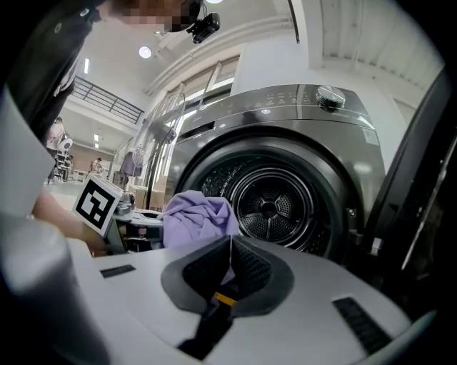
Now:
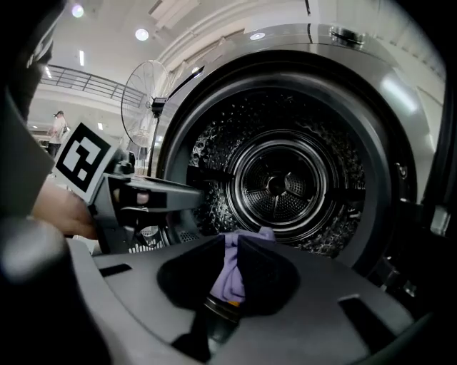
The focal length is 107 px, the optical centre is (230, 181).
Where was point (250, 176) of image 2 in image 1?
[245, 201]
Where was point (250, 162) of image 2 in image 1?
[244, 189]
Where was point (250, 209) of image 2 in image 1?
[245, 231]
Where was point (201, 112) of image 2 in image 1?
[213, 164]
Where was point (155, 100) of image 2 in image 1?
[157, 125]
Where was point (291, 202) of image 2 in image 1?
[282, 224]
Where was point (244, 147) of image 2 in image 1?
[239, 177]
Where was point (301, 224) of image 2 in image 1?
[291, 242]
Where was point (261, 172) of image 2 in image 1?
[255, 197]
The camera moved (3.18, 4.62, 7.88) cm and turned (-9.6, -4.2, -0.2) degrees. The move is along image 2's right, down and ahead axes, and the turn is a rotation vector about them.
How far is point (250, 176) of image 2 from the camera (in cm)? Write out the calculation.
Match in image 1: (245, 201)
Lens distortion: small
Without the rotation = (245, 201) rotated by (9.6, 4.2, 0.2) degrees = (253, 183)
Parallax in y = 183 - 176 = 7 px, too small to triangulate
Depth ≈ 64.1 cm
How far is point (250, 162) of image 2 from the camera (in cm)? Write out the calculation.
Match in image 1: (244, 189)
Lens distortion: small
Without the rotation = (244, 189) rotated by (9.6, 4.2, 0.2) degrees = (252, 171)
Parallax in y = 171 - 162 = 9 px, too small to triangulate
Depth ≈ 63.3 cm
